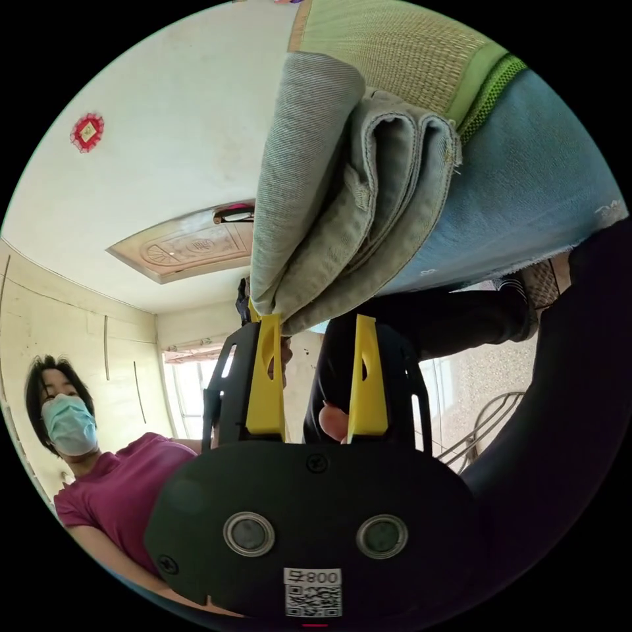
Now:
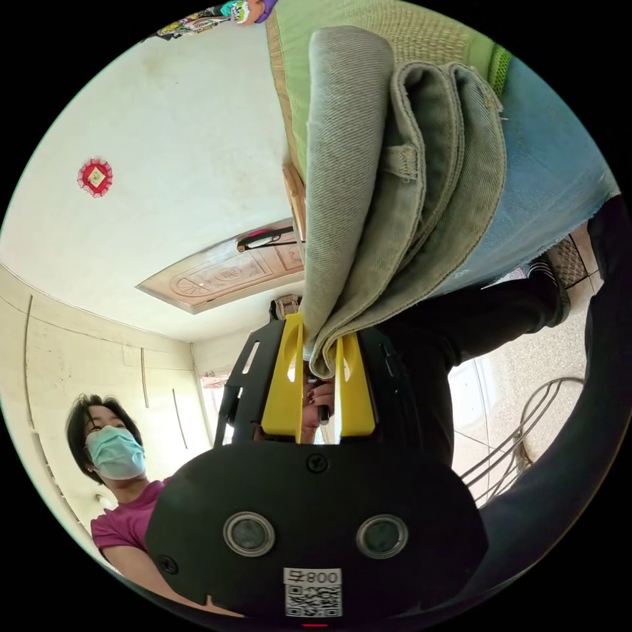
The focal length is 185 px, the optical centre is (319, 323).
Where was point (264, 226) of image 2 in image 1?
[244, 200]
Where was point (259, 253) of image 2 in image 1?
[234, 228]
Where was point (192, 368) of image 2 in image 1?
[155, 341]
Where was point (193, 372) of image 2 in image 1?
[156, 345]
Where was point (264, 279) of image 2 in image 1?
[236, 255]
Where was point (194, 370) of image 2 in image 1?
[156, 344]
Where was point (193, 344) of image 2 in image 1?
[157, 316]
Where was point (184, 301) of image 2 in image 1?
[152, 269]
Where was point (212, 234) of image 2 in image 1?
[190, 202]
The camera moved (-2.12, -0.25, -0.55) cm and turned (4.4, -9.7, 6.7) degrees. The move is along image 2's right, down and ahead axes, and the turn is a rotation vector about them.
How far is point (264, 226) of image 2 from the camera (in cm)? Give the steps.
Same point in image 1: (244, 200)
Lens distortion: too large to triangulate
Estimated depth ≈ 137.6 cm
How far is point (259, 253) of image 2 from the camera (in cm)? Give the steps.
Same point in image 1: (234, 228)
Lens distortion: too large to triangulate
Estimated depth ≈ 175.1 cm
